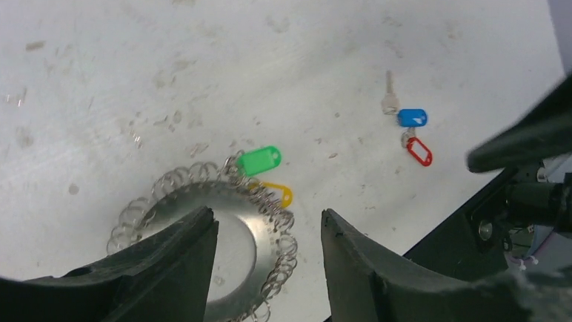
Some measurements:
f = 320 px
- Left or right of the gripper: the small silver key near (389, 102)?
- Right.
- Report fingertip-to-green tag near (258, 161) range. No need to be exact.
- 17cm.
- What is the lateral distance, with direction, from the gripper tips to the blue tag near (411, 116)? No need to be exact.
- Right 17cm.
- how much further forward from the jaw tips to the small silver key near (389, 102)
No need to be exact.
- 23cm.
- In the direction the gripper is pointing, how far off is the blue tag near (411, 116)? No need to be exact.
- 23cm.
